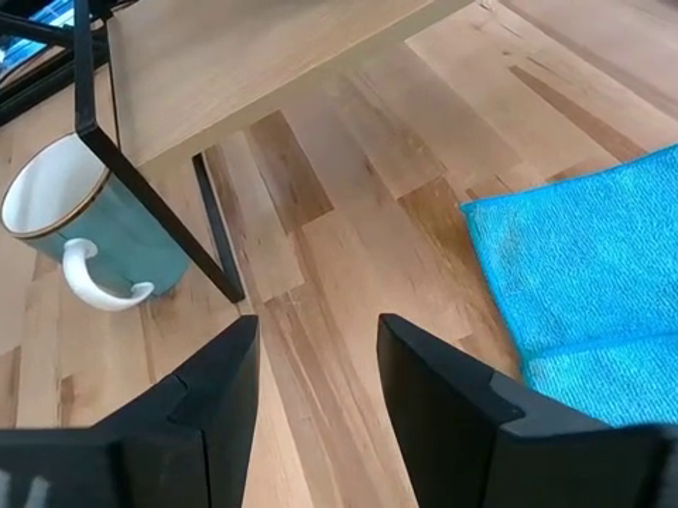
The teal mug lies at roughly 12.0 inches from the camera.
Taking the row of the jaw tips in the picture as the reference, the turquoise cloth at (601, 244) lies above it.
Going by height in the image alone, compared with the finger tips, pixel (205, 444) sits lower.
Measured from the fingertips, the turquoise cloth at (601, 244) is 9.5 inches away.
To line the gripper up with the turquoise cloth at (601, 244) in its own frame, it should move 7.0 inches right and 1.3 inches down.
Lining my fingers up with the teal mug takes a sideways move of 5.5 inches left.
